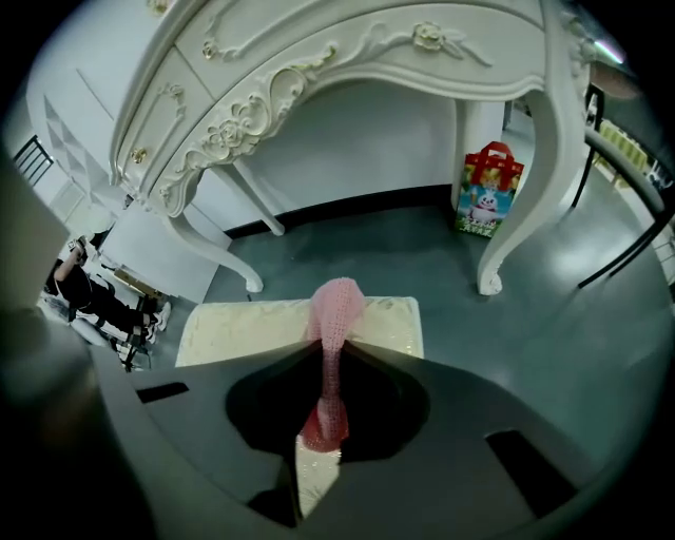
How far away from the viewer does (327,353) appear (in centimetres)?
9.7

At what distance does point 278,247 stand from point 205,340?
2.583 feet

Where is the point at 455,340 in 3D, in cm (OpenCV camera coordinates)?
(36.7, 23.5, 39.8)

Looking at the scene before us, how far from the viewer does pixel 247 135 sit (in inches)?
6.47

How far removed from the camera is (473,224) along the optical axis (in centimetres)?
47.8

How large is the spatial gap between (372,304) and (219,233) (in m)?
1.37

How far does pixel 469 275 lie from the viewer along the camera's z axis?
46.3 cm

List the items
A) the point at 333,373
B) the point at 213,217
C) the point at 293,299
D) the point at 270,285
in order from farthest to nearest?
the point at 213,217 > the point at 270,285 > the point at 293,299 > the point at 333,373

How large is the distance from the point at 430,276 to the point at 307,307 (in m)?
0.53

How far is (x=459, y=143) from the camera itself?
362mm

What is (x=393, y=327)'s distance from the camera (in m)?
0.11

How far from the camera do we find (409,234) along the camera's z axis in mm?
638

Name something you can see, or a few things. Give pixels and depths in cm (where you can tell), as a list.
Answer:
- white carved dressing table [317, 63]
- red gift bag [486, 190]
- pink cloth [338, 301]: 10.7 cm

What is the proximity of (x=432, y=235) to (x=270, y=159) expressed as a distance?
2.519 ft

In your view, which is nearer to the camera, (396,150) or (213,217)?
(396,150)

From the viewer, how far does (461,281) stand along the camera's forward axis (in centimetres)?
46.9

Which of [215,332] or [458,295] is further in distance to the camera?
[458,295]

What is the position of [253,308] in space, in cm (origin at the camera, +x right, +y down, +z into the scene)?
(-9.2, 4.9, 16.2)
